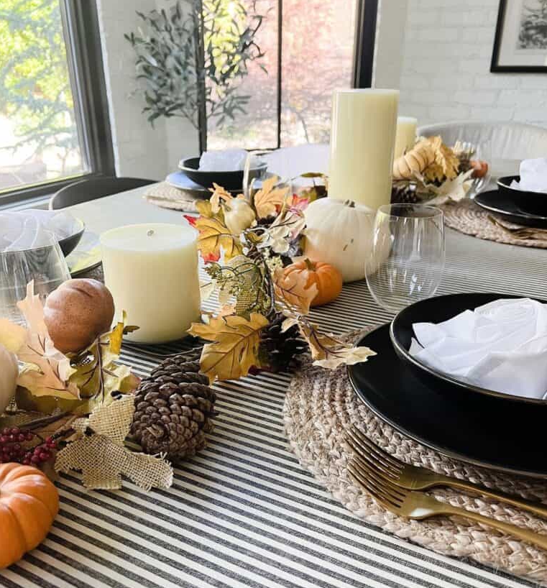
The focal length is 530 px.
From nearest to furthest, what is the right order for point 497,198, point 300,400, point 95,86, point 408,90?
1. point 300,400
2. point 497,198
3. point 95,86
4. point 408,90

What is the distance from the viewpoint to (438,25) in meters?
2.93

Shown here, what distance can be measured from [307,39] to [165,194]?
2324mm

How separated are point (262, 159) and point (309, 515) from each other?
118 cm

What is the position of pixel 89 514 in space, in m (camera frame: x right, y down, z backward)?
(-0.12, 0.15, -0.36)

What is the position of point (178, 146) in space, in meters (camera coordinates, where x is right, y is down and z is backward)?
(-0.55, -0.86, -3.09)

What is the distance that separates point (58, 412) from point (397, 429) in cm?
27

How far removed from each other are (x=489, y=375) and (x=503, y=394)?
0.03 m

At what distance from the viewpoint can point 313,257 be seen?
2.47 feet

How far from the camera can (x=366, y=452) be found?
0.40 meters

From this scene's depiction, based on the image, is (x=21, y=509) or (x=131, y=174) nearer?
(x=21, y=509)

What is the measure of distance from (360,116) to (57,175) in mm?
2062

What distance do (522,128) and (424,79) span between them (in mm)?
1245

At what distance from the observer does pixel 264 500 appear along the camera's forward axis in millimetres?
371

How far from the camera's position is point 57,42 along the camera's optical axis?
7.75 feet

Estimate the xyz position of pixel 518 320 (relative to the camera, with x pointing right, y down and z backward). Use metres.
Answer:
(0.20, 0.02, -0.43)

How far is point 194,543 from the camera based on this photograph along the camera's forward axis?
0.34m

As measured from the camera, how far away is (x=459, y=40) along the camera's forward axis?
2902 millimetres

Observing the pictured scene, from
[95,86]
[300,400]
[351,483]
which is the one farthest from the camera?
[95,86]

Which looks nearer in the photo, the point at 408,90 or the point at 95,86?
the point at 95,86

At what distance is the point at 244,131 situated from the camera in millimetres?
3288

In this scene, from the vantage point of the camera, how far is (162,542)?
34 centimetres

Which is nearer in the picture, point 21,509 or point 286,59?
point 21,509
